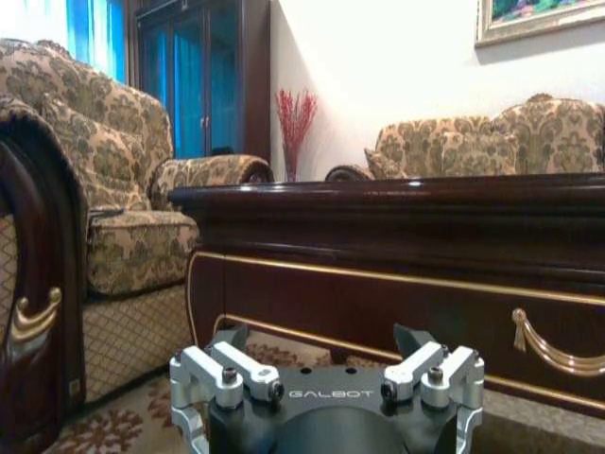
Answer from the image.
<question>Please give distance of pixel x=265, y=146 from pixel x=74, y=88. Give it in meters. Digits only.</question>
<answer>1.80</answer>
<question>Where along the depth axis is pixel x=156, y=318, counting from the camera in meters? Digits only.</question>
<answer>1.08</answer>
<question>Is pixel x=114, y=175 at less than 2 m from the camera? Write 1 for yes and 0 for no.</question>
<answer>1</answer>
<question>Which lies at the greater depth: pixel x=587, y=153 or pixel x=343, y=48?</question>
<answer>pixel x=343, y=48</answer>
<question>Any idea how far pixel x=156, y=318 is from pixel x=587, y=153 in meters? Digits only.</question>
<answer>2.24</answer>
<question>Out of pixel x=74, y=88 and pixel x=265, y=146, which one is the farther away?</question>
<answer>pixel x=265, y=146</answer>
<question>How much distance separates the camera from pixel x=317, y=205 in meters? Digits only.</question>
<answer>0.50</answer>
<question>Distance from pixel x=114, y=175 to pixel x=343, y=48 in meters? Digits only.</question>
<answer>2.05</answer>
